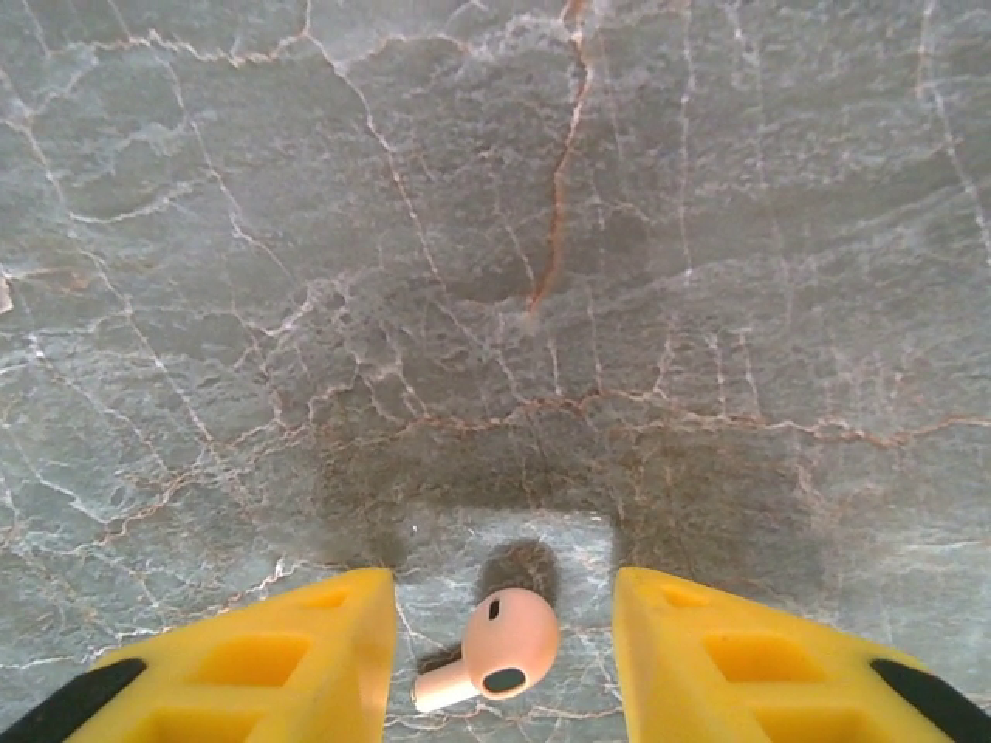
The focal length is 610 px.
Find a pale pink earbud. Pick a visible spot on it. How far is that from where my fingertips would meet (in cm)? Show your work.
Where the fingertips would meet: at (504, 594), depth: about 9.3 cm
Pale pink earbud: at (511, 641), depth: about 9.1 cm
Ahead = object depth - fingertip depth = 9.1 - 9.3 = -0.2 cm
Right of the fingertips: about 0.1 cm
Down from the fingertips: about 0.6 cm
Total distance = sqrt(ahead^2 + right^2 + down^2) = sqrt((-0.2)^2 + 0.1^2 + 0.6^2) = 0.6 cm
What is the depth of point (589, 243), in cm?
7.9
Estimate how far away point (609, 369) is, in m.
0.084
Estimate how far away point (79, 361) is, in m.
0.091
